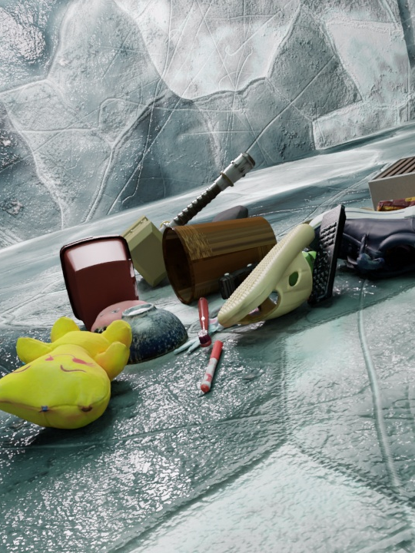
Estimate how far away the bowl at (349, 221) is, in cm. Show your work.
Edge pixels: (306, 221), (378, 212)
Physical span ≈ 13.3 cm
Span in the image = √((378 - 306)² + (221 - 212)²) = 73 px
Focal length ≈ 710 px
Distance = focal length · physical span / span in the image = 710 · 13.3 / 73 = 129.4 cm
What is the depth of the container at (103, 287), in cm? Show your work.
Edge pixels: (73, 242), (93, 330)
Physical span ≈ 15.6 cm
Span in the image = √((93 - 73)² + (330 - 242)²) = 90 px
Distance = focal length · physical span / span in the image = 710 · 15.6 / 90 = 123.1 cm
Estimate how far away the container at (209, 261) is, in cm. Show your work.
Edge pixels: (164, 261), (276, 243)
Physical span ≈ 19.5 cm
Span in the image = √((276 - 164)² + (261 - 243)²) = 113 px
Distance = focal length · physical span / span in the image = 710 · 19.5 / 113 = 122.5 cm
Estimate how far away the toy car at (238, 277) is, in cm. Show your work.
Edge pixels: (254, 263), (223, 299)
Physical span ≈ 7.8 cm
Span in the image = √((254 - 223)² + (299 - 263)²) = 48 px
Distance = focal length · physical span / span in the image = 710 · 7.8 / 48 = 115.4 cm
